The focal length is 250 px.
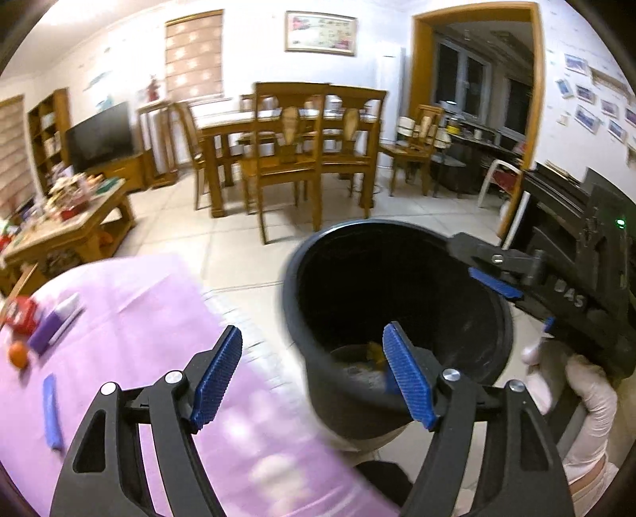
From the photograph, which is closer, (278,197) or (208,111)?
(278,197)

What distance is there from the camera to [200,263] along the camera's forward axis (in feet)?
4.742

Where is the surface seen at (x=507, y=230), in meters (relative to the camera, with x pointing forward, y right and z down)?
(1.406, 1.455, -0.273)

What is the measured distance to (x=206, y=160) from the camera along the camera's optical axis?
1609mm

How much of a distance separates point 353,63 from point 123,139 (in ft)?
10.723

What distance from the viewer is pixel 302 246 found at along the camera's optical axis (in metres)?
0.304

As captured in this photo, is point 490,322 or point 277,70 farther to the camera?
point 277,70

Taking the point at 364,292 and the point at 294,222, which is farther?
the point at 294,222

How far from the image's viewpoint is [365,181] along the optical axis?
1.867 m

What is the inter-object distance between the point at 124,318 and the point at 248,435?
0.614 feet

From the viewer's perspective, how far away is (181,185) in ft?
8.435

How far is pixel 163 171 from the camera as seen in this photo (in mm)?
2693

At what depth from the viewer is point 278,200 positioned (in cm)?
216.1

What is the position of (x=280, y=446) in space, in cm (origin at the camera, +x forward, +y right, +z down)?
(12.8, -2.1, 11.7)

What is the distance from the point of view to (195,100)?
8.117 feet

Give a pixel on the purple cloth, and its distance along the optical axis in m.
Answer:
(159, 318), 0.209 m

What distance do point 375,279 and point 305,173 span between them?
1242 mm

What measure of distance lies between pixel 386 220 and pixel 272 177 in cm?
118.4
